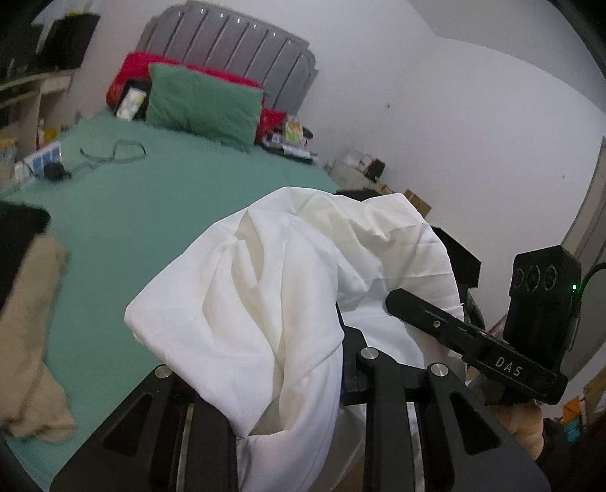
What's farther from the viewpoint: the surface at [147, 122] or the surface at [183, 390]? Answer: the surface at [147, 122]
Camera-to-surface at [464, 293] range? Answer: 61.3 centimetres
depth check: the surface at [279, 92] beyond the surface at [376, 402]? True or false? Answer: true
